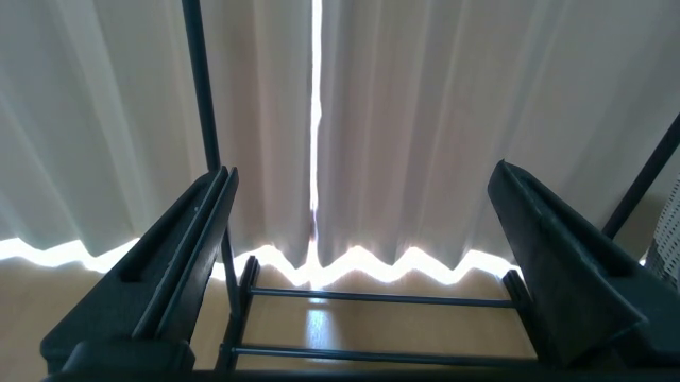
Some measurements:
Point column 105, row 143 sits 80 cm from the camera.
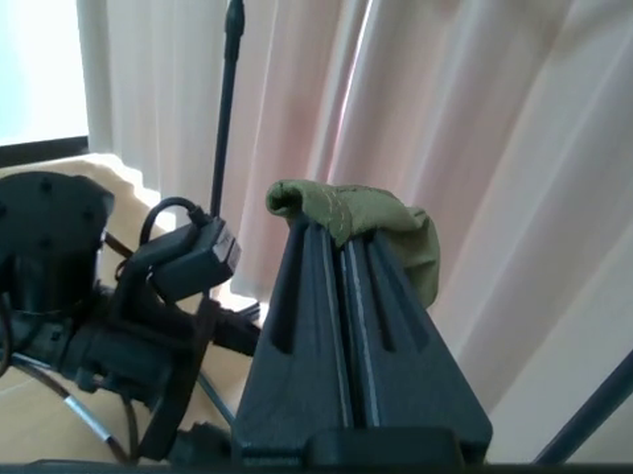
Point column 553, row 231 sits 63 cm from the camera.
